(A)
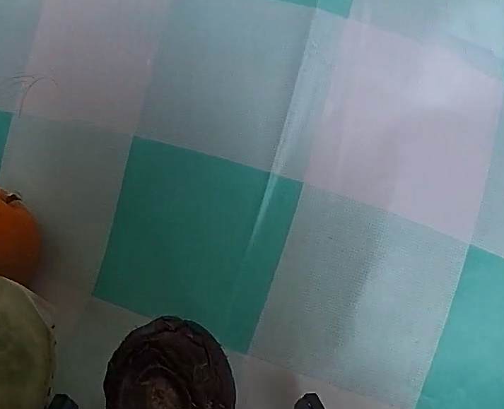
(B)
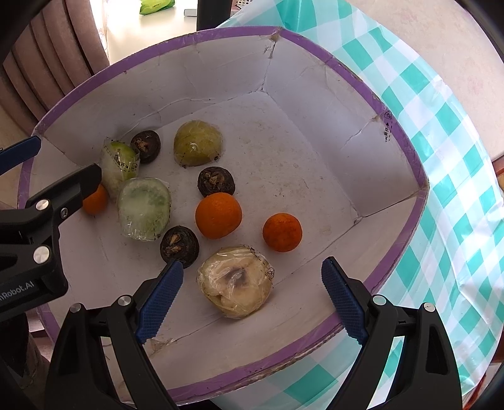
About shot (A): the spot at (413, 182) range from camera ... 12.9 centimetres
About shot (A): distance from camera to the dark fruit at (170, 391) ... 10.0 centimetres
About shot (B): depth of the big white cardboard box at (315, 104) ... 20.4 centimetres
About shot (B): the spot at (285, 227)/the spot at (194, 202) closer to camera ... the spot at (285, 227)
